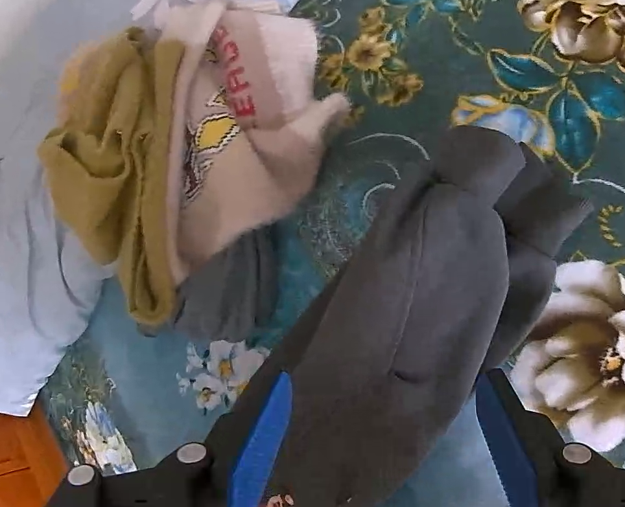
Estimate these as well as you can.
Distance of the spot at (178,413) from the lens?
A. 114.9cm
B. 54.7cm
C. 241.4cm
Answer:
B
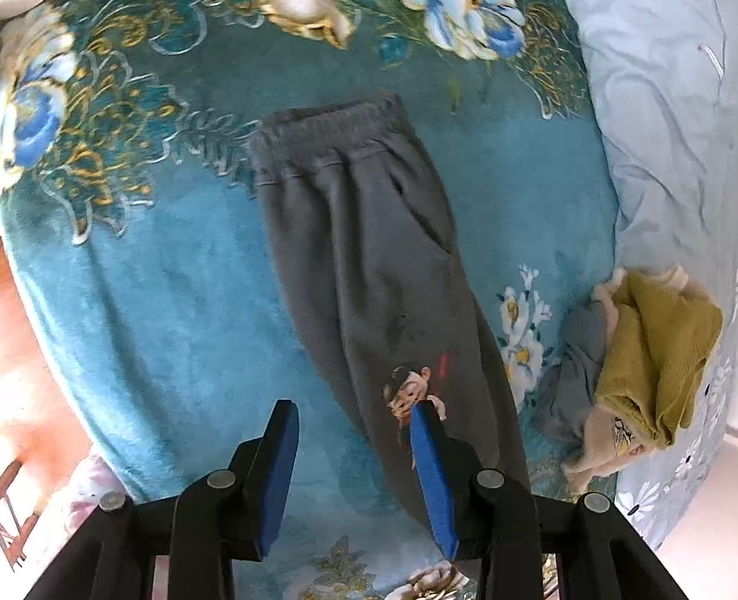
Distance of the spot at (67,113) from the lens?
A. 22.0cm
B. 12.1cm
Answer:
A
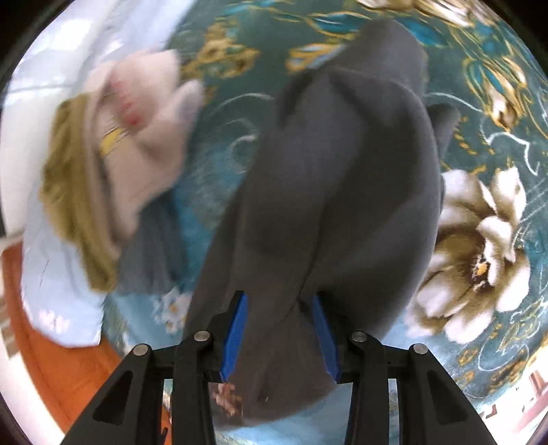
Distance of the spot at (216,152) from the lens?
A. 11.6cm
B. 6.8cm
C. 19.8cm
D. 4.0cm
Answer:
C
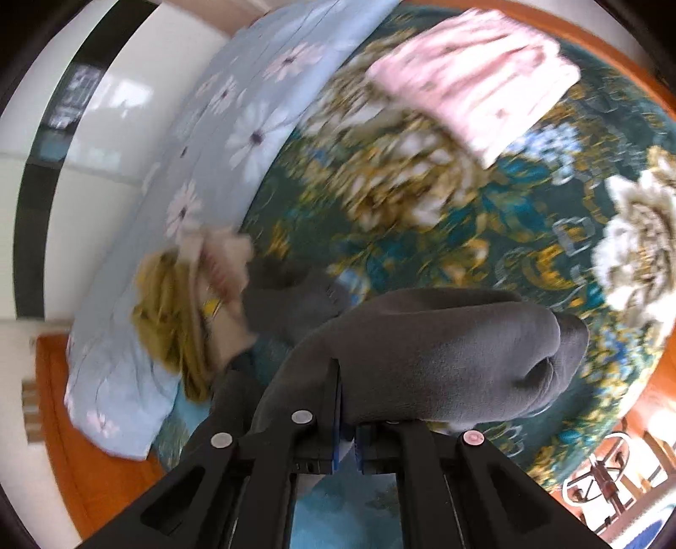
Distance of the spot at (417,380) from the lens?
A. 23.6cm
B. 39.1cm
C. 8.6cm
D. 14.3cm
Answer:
C
